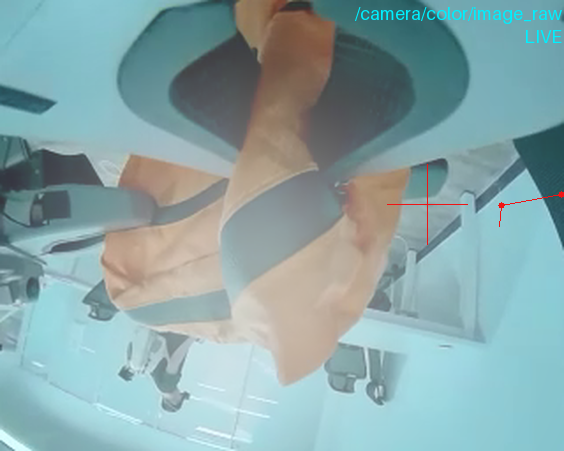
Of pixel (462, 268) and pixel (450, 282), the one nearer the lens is pixel (462, 268).
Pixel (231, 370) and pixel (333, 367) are 176 centimeters apart.
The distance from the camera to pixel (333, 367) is 214 centimeters.
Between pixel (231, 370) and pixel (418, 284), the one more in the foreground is pixel (418, 284).
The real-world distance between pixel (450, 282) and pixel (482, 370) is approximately 59 centimeters.
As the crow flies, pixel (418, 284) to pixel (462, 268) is 71 centimeters.
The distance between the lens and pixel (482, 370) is 77 centimeters.
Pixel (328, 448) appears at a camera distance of 260 centimeters.
